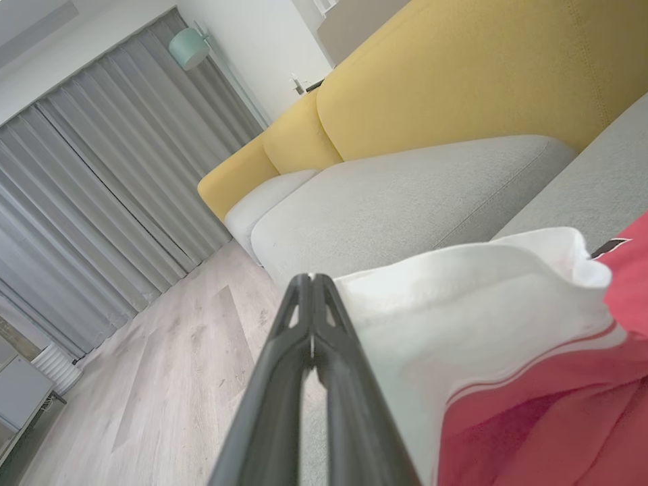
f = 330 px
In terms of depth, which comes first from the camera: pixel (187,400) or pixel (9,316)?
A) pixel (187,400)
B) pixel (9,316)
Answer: A) pixel (187,400)
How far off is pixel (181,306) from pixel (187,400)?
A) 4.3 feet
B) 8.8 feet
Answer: A) 4.3 feet
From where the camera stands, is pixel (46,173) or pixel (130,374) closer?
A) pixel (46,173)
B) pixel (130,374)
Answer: B) pixel (130,374)
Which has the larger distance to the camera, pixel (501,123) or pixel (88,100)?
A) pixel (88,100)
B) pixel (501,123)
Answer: A) pixel (88,100)
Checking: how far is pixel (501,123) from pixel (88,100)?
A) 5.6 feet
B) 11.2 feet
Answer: B) 11.2 feet
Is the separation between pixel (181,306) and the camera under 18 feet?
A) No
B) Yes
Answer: B) Yes
